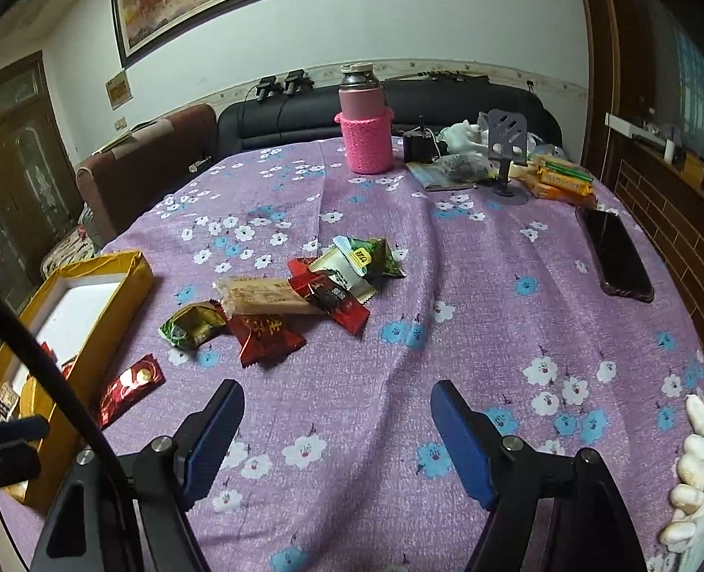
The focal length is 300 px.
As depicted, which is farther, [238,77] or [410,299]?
[238,77]

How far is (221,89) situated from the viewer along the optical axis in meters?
1.446

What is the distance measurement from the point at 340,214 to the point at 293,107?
4.195 ft

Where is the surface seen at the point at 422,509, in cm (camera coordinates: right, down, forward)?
(4.0, 12.0, 12.3)

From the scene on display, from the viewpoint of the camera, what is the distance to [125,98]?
1.461 m

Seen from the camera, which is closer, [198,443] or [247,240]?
[198,443]

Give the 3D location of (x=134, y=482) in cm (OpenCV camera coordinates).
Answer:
(-5.5, 5.0, 4.7)

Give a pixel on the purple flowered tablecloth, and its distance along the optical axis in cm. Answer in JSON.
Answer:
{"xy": [436, 315], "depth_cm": 22.6}

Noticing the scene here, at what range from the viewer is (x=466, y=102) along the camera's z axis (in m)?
1.137

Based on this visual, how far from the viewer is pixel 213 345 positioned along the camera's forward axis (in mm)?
227

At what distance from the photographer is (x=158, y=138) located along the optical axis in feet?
3.815

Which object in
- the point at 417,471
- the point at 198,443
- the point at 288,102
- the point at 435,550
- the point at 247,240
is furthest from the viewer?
the point at 288,102

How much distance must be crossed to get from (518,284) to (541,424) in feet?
0.429

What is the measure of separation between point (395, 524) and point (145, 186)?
1.618 metres

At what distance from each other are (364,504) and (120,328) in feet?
0.921

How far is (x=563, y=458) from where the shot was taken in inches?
2.40

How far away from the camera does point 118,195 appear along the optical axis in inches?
40.04

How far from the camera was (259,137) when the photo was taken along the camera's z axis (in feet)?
4.545
